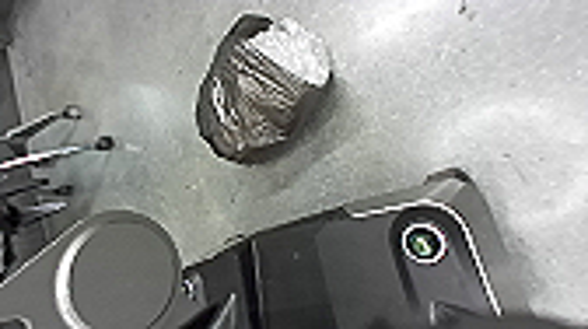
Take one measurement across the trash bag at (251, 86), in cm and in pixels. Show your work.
Physical size ≈ 24.7 cm
Edge pixels: (212, 68), (314, 115)
Apparent size = √((314 - 212)² + (115 - 68)²) = 112 px
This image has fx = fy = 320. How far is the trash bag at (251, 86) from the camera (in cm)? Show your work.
Depth = focal length × physical size / apparent size = 320 × 24.7 / 112 = 70.6 cm
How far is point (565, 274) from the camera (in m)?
0.548
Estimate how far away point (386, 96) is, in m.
0.714
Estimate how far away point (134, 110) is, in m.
1.313
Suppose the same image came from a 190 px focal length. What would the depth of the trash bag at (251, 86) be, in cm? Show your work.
Depth = focal length × physical size / apparent size = 190 × 24.7 / 112 = 41.9 cm
